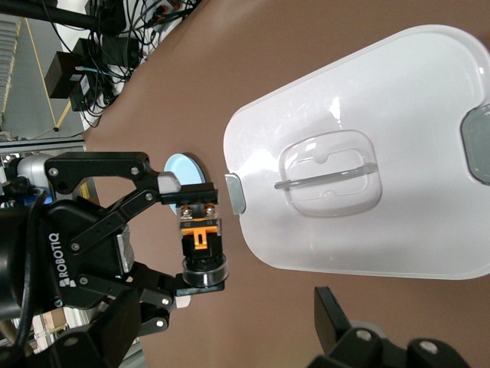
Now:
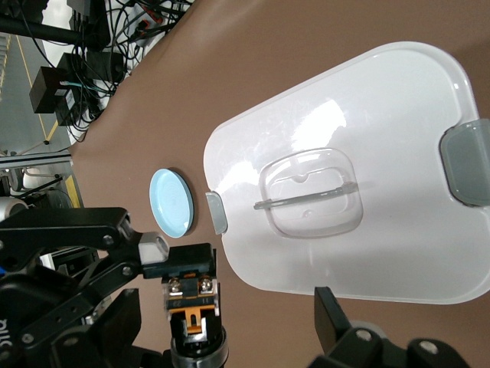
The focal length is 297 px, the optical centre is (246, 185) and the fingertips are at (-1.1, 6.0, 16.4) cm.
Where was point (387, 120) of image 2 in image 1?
[409, 102]
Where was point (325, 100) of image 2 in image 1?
[348, 82]
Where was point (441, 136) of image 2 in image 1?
[463, 117]
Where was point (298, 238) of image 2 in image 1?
[315, 217]
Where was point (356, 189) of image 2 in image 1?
[376, 170]
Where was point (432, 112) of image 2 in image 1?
[455, 94]
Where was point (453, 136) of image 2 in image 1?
[475, 117]
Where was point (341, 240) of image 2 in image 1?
[357, 219]
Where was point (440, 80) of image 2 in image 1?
[465, 62]
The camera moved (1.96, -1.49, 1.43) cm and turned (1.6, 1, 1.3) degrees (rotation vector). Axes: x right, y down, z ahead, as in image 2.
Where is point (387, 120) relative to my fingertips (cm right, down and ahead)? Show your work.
Same point in image 1: (409, 102)
Lens distortion: small, but the point shifts too little to triangulate reliably
Estimated depth ~ 26.8 cm
Right of the camera = (x - centre x) * depth / focal length = (387 - 246) * 26.8 / 297 = 12.7 cm
Down from the camera = (y - centre y) * depth / focal length = (120 - 185) * 26.8 / 297 = -5.9 cm
Offset = (right, down, depth) - fingertips = (12.7, -5.9, 26.8) - (-1.1, 6.0, 16.4) = (13.8, -11.9, 10.4) cm
If I closed now, would that point be between the fingertips? no
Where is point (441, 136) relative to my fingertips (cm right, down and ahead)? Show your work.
Same point in image 1: (463, 117)
Lens distortion: small
With the camera's turn undone = (463, 117) rotated by (-1.6, -1, -1.3) degrees = (452, 122)
Shift in y = 122 - 136 = -14 px
Pixels from centre = 122 - 185 = -63 px
Depth = (focal length * move down - pixels from centre * move ahead) / shift = (297 * (-1.49) - (-63) * 1.43) / (-14) = (-442.53 - (-90.09)) / (-14) = -352.44 / (-14) = 25.2 cm
Right of the camera ~ 16.7 cm
Down from the camera ~ -4.2 cm
Offset = (right, down, depth) - fingertips = (16.7, -4.2, 25.2) - (-1.1, 6.0, 16.4) = (17.8, -10.2, 8.8) cm
If I closed now, would that point be between the fingertips? no
